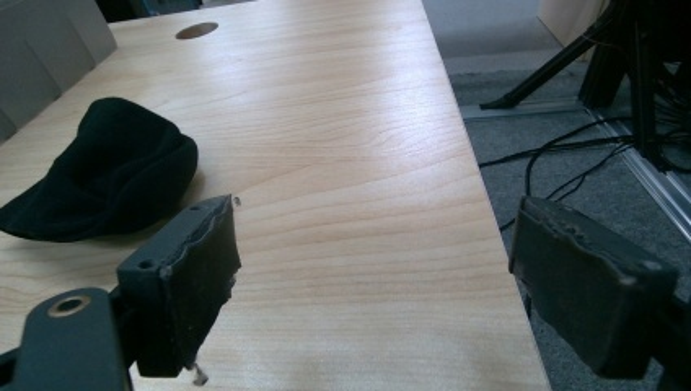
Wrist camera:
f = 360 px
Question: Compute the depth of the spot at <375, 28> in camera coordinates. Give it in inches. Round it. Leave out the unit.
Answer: 13

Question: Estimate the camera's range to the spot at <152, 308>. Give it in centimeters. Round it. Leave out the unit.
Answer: 6

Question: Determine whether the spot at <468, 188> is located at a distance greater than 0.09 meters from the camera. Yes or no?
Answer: Yes

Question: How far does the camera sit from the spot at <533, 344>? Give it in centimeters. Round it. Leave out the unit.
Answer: 11

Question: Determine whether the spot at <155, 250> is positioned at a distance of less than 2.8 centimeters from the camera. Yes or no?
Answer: No

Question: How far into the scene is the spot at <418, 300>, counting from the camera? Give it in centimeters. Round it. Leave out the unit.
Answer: 13

